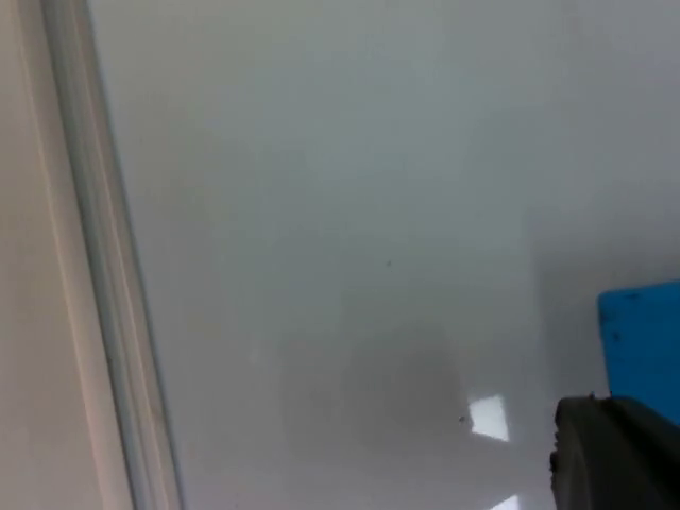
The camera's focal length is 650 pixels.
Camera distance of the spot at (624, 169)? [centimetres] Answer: The camera is 18.9 centimetres from the spot at (624, 169).
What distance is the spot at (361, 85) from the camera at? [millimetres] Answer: I'd estimate 183 millimetres.
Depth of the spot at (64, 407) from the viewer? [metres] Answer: Somewhere near 0.158 metres.
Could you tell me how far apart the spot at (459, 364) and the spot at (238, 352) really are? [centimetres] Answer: It's about 5.8 centimetres.
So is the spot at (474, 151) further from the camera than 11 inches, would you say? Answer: No.
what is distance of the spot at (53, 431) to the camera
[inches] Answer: It's 6.2 inches away.
